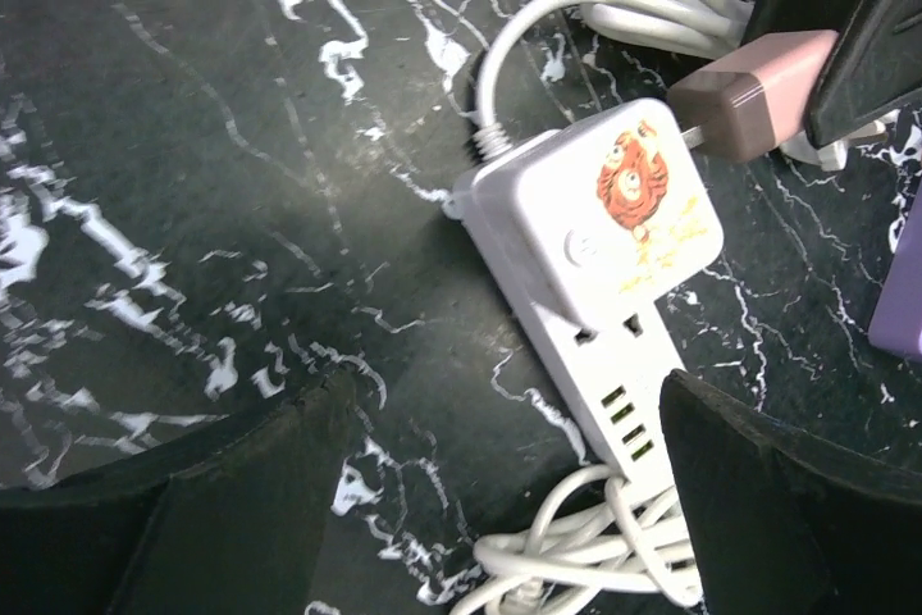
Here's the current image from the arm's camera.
Operator: How much do the fingers need to go left or right to get in line with the tiger sticker @ <634, 195>?
Robot: right 4 centimeters
Operator: Is the tiger sticker @ <634, 195> beyond where the jaws end up after a 4 centimeters advance along their pointing direction?
Robot: yes
